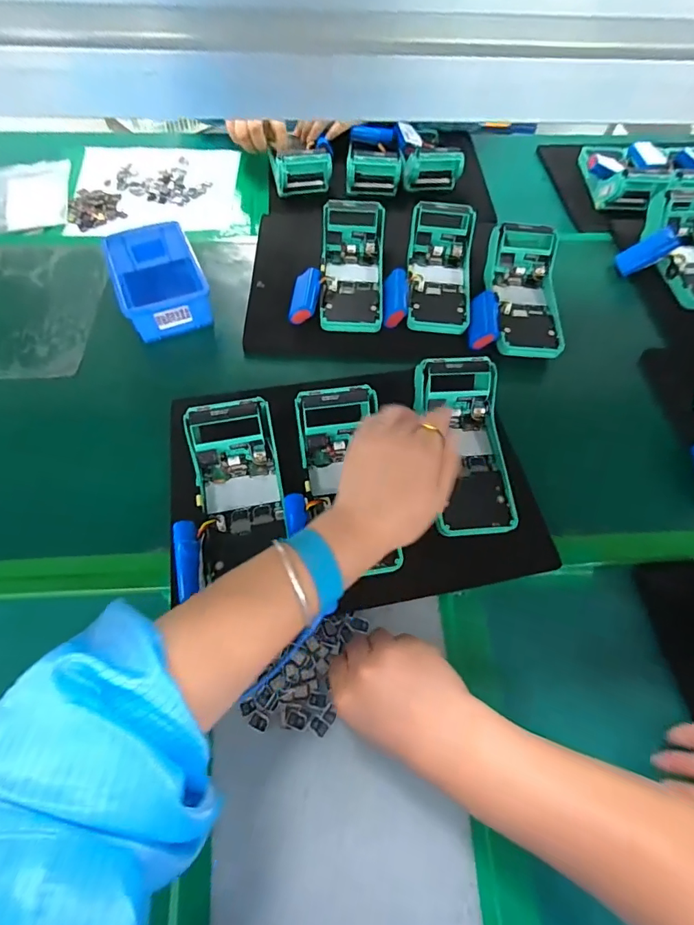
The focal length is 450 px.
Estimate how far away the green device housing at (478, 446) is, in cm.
44.1
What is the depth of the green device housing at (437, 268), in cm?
55.2
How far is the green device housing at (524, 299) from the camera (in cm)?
54.5
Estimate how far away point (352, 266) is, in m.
0.52
